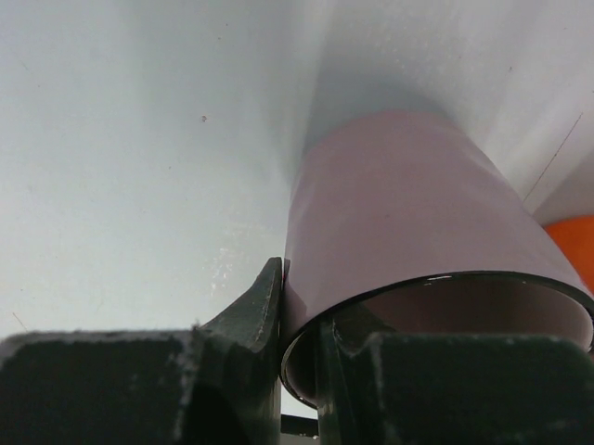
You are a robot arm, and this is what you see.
How far off is the point at (58, 275) from the point at (521, 238)? Measure in centimetres.
=> 23.1 cm.
how far away is the point at (433, 146) from the camera in this shot
Measure in centimetres.
=> 11.8 cm.
So how far away from us is the point at (521, 238) in this picture? Measure in centimetres.
=> 8.6 cm.
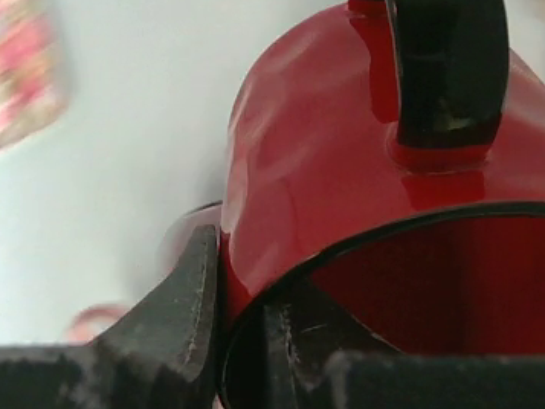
How far off is the point at (409, 191) from the point at (112, 38)? Measure in centimetres.
=> 42.7 cm.
how far away is the point at (409, 191) from the camera in this shot
Measure in centimetres.
=> 10.3 cm.
So how far away from us is the point at (474, 290) in this picture? Measure in centimetres.
=> 16.9 cm.
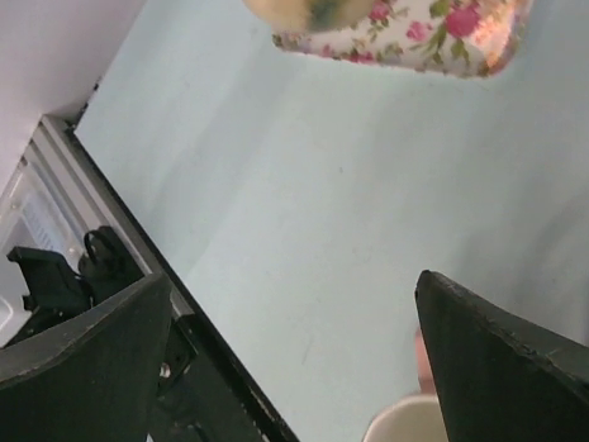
How far off is the point at (350, 147) from the point at (228, 419)? Measure in centimetres.
=> 27.1 cm.
how far away is the point at (213, 72) from the camera in this shot
Measure in centimetres.
=> 50.3 cm.
So how far away from us is the point at (398, 294) in this picture? Measure in centimetres.
=> 37.7 cm.
